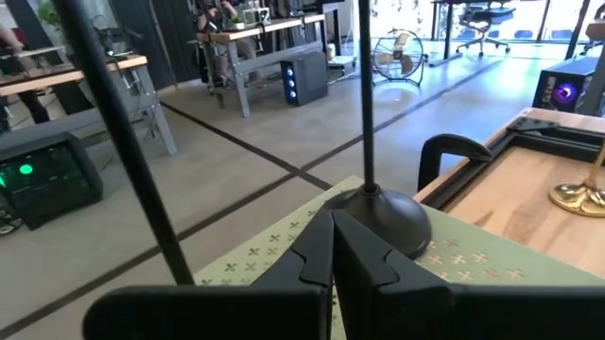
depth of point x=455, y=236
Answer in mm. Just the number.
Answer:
181
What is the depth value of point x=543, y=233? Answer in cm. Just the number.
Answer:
35.4
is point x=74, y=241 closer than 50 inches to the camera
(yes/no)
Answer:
No.
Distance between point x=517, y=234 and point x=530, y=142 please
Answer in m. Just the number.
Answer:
0.238
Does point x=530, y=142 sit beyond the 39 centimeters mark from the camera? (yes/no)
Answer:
Yes.
